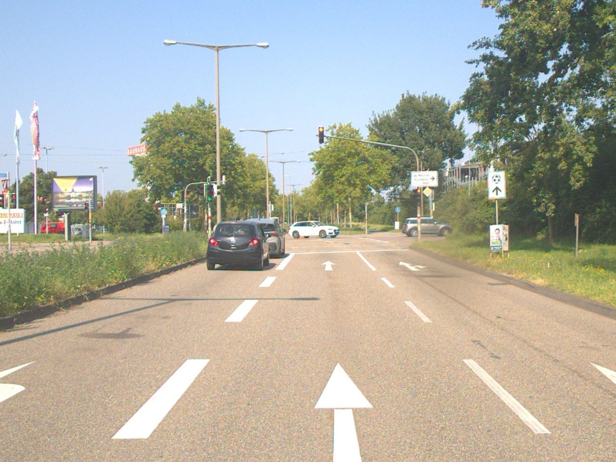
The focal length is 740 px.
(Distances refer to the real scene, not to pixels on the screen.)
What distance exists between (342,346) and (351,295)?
6.41 metres

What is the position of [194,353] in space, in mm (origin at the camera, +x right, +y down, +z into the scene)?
(-1314, 1361, 8766)

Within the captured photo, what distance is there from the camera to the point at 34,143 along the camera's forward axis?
6755 cm

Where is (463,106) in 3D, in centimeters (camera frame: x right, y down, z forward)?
(608, -466, 2831)

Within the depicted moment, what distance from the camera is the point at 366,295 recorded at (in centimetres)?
1555

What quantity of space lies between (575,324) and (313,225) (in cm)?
5307

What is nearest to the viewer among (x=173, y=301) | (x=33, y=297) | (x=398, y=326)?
(x=398, y=326)

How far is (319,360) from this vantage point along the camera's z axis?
832cm

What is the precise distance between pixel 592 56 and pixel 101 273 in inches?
643

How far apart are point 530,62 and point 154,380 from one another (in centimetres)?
2058

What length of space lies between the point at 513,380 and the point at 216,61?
33.5m

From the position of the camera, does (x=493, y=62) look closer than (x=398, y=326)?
No

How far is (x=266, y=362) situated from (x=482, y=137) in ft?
71.9

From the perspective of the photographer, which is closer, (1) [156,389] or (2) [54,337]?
(1) [156,389]

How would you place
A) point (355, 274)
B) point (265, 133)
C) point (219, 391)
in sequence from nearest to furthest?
point (219, 391) < point (355, 274) < point (265, 133)

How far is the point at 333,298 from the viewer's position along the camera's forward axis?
49.2ft

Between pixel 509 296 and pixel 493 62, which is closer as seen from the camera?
pixel 509 296

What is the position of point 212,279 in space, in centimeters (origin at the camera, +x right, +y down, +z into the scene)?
(-248, 121, 1948)

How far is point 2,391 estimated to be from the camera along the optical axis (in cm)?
689

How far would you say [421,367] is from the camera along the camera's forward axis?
310 inches

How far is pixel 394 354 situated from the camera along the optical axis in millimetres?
8605

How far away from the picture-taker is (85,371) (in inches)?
305

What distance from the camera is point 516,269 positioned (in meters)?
19.6
